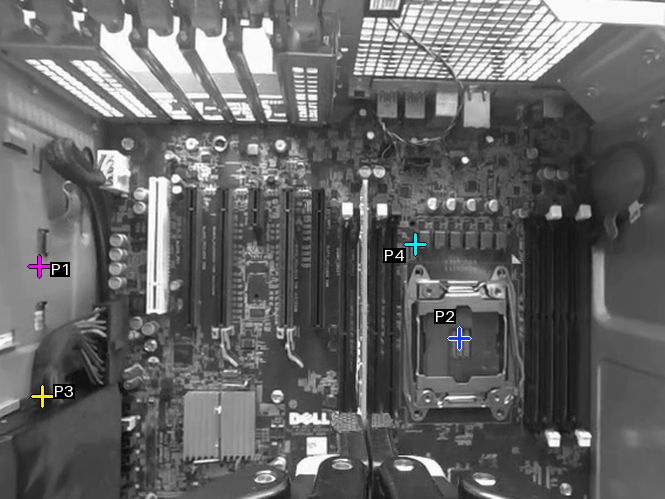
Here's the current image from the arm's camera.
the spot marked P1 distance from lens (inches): 9.6
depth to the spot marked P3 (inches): 9.1
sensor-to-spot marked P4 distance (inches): 12.3
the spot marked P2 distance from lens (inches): 12.2
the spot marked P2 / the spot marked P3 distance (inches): 9.6
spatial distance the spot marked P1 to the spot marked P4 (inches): 8.8
